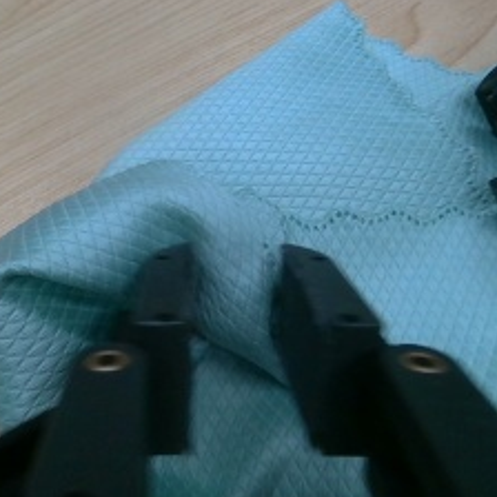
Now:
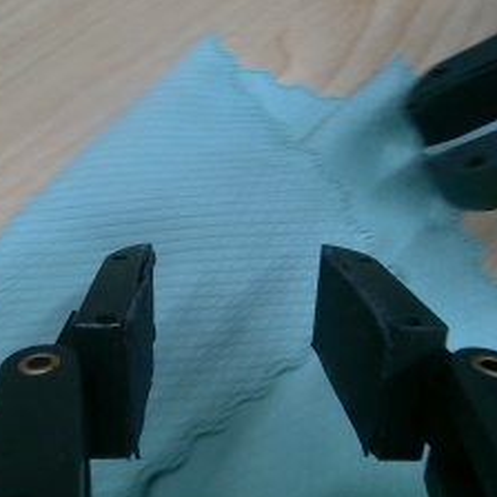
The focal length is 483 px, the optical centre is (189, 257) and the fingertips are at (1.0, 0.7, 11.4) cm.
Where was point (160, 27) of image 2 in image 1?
out of view
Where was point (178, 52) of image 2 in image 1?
[304, 17]
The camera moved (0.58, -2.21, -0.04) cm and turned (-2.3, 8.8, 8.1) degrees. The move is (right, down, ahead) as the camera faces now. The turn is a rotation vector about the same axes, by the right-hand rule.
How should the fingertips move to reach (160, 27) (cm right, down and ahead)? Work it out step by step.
Match in image 1: out of view, so can't triangulate
Estimated depth ~ 17.2 cm
Right of the camera = (x - centre x) * depth / focal length = (160 - 189) * 17.2 / 483 = -1.0 cm
Down from the camera = (y - centre y) * depth / focal length = (27 - 257) * 17.2 / 483 = -8.2 cm
Offset = (right, down, depth) - fingertips = (-1.0, -8.2, 17.2) - (1.0, 0.7, 11.4) = (-2.0, -8.9, 5.8) cm
Would closing now pinch that exact spot? no
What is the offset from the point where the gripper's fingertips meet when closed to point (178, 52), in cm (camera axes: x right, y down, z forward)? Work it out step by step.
Match in image 1: (304, 17)
Lens distortion: small
Without the rotation = (304, 17) rotated by (2.3, -8.8, -8.1) degrees = (194, -11)
Shift in y = -11 - 52 = -63 px
Pixels from centre = -11 - 257 = -268 px
Depth = (focal length * move down - pixels from centre * move ahead) / shift = (483 * (-2.21) - (-268) * (-0.04)) / (-63) = (-1067.43 - 10.72) / (-63) = -1078.15 / (-63) = 17.1 cm
Right of the camera = (x - centre x) * depth / focal length = (178 - 189) * 17.1 / 483 = -0.4 cm
Down from the camera = (y - centre y) * depth / focal length = (52 - 257) * 17.1 / 483 = -7.3 cm
Offset = (right, down, depth) - fingertips = (-0.4, -7.3, 17.1) - (1.0, 0.7, 11.4) = (-1.4, -8.0, 5.7) cm
Would closing now pinch that exact spot? no
